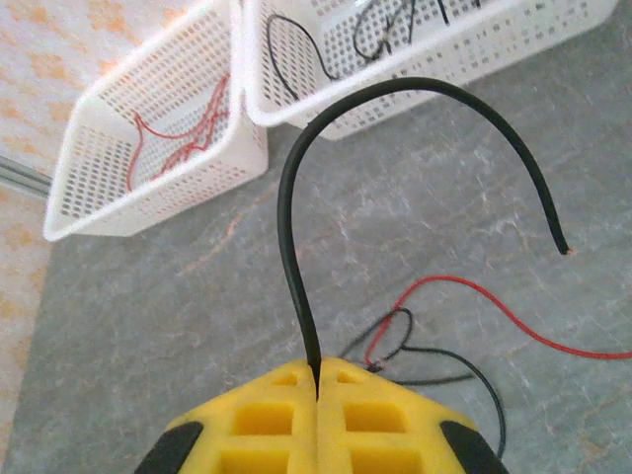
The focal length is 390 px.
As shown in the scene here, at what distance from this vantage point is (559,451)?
0.822ft

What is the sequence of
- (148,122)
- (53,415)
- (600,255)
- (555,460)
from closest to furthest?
(555,460) < (600,255) < (53,415) < (148,122)

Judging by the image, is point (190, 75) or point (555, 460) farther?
point (190, 75)

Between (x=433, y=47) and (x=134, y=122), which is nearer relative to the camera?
(x=433, y=47)

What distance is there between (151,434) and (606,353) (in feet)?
1.481

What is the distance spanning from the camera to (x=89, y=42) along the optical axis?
0.544m

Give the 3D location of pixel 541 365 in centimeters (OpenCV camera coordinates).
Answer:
(15.7, 9.3, 27.1)

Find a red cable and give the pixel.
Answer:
(478, 288)

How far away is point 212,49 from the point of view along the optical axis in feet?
1.796

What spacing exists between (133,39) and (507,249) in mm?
560

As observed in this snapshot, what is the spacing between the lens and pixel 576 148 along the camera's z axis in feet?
1.005

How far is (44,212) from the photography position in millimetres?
801

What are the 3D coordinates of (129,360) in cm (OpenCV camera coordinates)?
(-24.8, 16.6, 49.9)

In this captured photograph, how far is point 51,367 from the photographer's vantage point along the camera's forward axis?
0.589 m

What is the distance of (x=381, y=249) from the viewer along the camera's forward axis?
366 millimetres

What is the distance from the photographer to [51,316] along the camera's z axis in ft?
2.097

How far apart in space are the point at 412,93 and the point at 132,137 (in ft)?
1.651

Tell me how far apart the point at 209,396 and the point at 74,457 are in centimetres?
24.0
